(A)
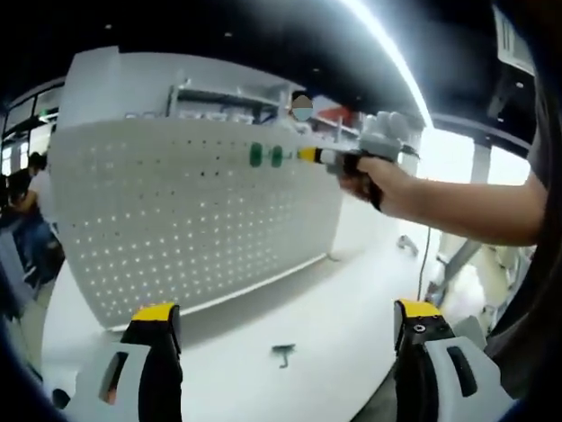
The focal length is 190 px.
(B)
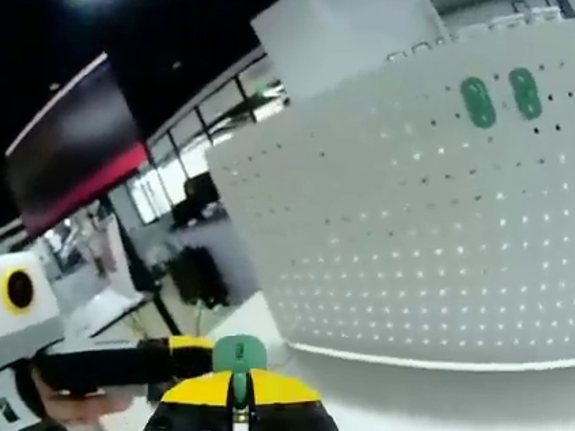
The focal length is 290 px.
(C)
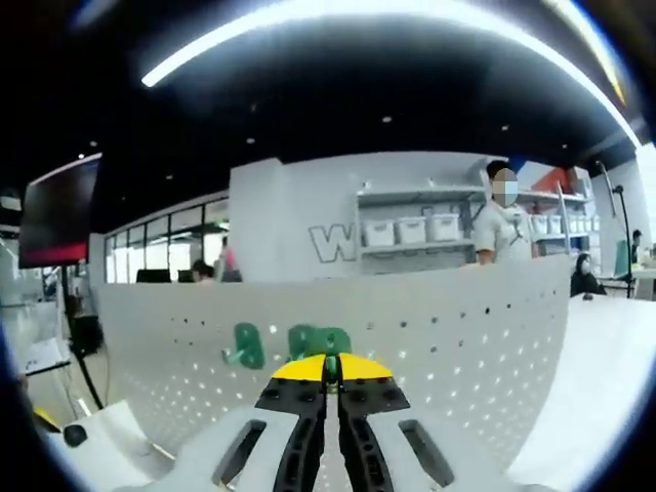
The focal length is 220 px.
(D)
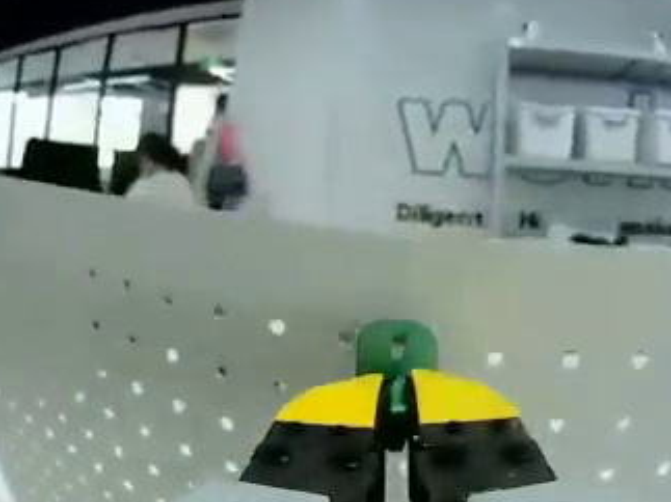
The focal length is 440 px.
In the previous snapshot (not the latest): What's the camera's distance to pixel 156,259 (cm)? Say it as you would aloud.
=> three hundred fifty-four centimetres
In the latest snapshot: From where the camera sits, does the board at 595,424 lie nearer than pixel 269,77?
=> yep
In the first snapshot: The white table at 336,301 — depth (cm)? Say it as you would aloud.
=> forty-two centimetres
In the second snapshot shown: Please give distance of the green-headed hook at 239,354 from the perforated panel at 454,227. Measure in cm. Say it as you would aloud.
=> twenty-four centimetres
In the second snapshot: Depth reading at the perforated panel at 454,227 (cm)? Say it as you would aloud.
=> twenty-six centimetres
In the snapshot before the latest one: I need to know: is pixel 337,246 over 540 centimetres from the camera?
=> nope
